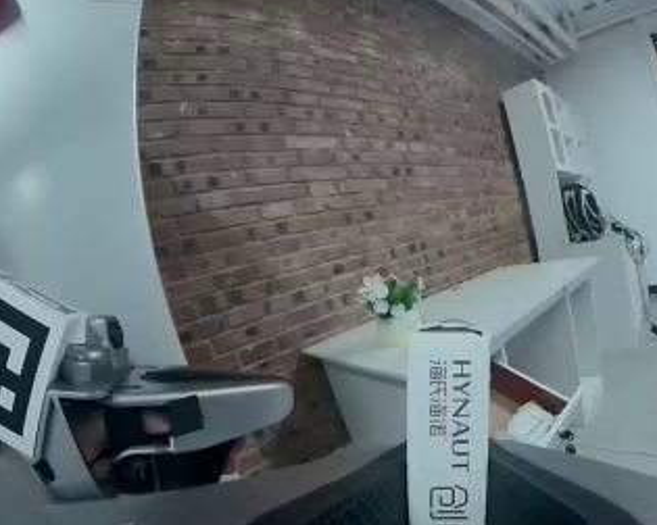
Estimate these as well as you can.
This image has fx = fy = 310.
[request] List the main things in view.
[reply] Brick wall, white desk, potted flowers, open drawer, white shelf unit, black cables, HYNAUT-labelled box, black-and-white marker
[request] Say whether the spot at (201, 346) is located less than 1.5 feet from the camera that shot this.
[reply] no
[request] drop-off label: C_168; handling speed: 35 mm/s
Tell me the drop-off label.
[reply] The drop-off label is C_168.
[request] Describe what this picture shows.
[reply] A wrist or gripper camera looks over a room with a brick wall, a white desk holding a potted plant with white flowers, an open drawer and a tall white shelf unit.
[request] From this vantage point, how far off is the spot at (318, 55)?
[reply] about 4.0 feet
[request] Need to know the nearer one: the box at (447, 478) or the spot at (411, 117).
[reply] the box at (447, 478)
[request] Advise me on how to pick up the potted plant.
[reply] Grip the pot gently around its sides and keep it upright, without squeezing the flowers or leaves.
